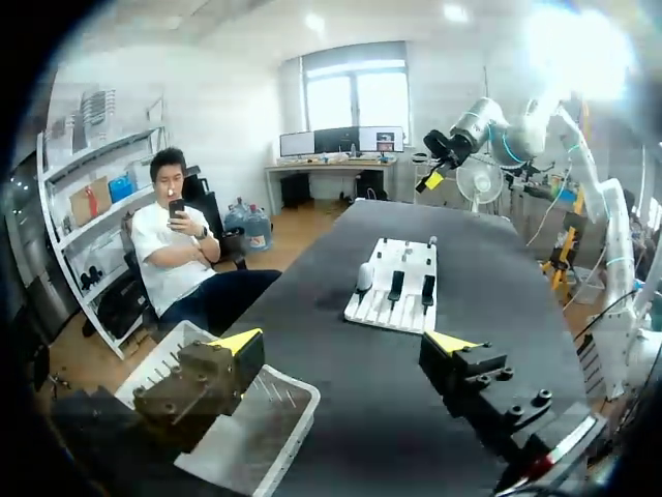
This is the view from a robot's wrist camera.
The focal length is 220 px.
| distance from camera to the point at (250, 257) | 2.07 metres |
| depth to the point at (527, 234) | 1.17 metres |
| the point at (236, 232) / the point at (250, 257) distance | 0.29 metres |
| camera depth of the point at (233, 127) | 2.13 metres |
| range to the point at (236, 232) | 2.01 metres |
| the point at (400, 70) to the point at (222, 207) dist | 2.97 metres |
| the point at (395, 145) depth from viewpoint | 2.43 metres |
